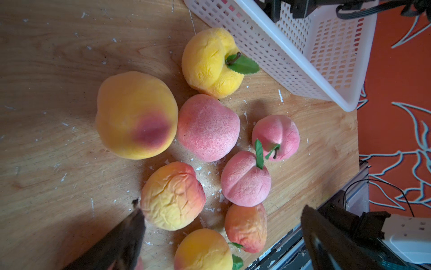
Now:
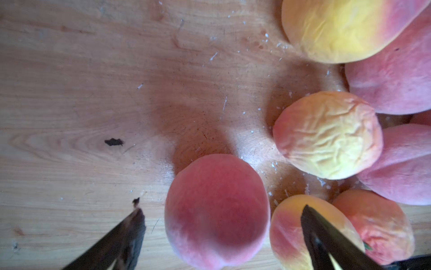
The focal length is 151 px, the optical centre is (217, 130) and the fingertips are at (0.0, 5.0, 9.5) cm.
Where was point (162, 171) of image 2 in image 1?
out of view
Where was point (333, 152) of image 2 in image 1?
[163, 219]
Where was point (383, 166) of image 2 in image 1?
[229, 190]
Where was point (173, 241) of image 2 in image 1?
out of view
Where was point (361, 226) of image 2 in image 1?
[234, 235]
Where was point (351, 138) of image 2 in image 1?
[168, 207]
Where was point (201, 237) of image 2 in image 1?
out of view
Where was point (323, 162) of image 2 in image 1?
[164, 225]
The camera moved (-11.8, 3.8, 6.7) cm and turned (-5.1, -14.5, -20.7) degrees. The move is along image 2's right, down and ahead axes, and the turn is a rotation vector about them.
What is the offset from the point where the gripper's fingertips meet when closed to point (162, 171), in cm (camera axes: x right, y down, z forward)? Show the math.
Match in image 1: out of view, so can't triangulate
Depth ~ 14.6 cm
Right of the camera ~ -5.3 cm
Down from the camera ~ 3.7 cm
From the fingertips = (right, down, depth) - fingertips = (-5.3, 3.7, 14.6) - (0.0, 5.0, 9.5) = (-5.3, -1.3, 5.1) cm
Is that point where the fingertips would close? no
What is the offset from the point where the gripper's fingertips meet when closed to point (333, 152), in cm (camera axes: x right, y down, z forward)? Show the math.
Match in image 1: (163, 219)
Lens distortion: small
Corrected for the turn = (163, 219) rotated by (5.1, 14.5, 20.7) degrees = (182, 181)
Parallax in x = 182 - 333 = -151 px
Pixels from centre = 182 - 217 = -35 px
Depth = (focal length * move right - pixels from centre * move ahead) / parallax = (151 * (-11.8) - (-35) * 6.7) / (-151) = (-1781.8 - (-234.5)) / (-151) = -1547.3 / (-151) = 10.2 cm
Right of the camera = (x - centre x) * depth / focal length = (333 - 217) * 10.2 / 151 = 7.8 cm
Down from the camera = (y - centre y) * depth / focal length = (152 - 130) * 10.2 / 151 = 1.5 cm
From the fingertips = (right, down, depth) - fingertips = (7.8, 1.5, 10.2) - (0.0, 5.0, 9.5) = (7.8, -3.5, 0.7) cm
Is that point where the fingertips would close? no
